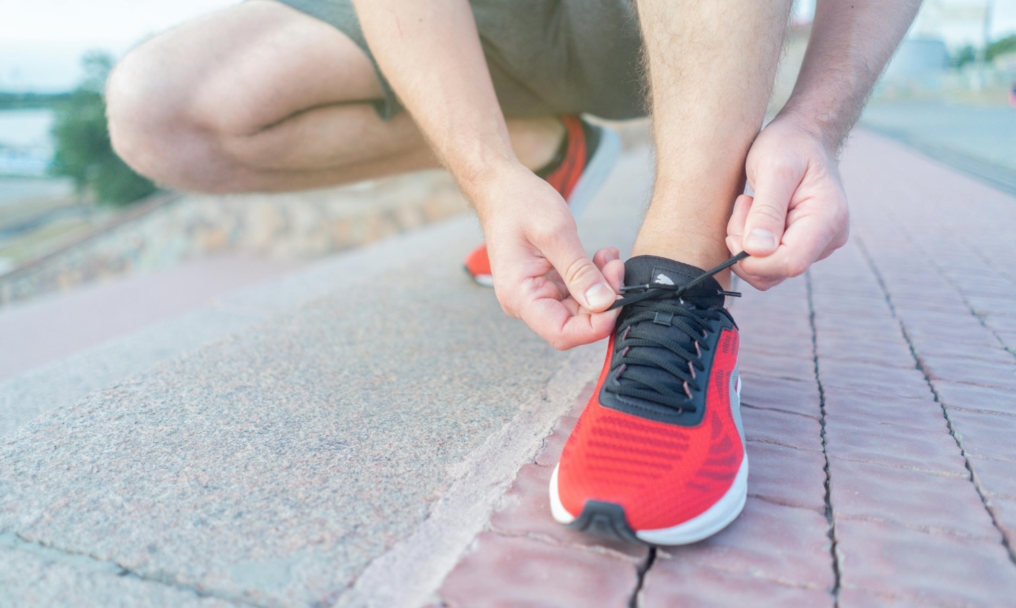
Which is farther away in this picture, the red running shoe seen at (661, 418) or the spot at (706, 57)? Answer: the spot at (706, 57)
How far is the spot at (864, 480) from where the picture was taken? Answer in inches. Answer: 18.8 in
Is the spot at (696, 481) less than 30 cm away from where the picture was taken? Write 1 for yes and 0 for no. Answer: 0
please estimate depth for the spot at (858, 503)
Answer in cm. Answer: 45.3 cm
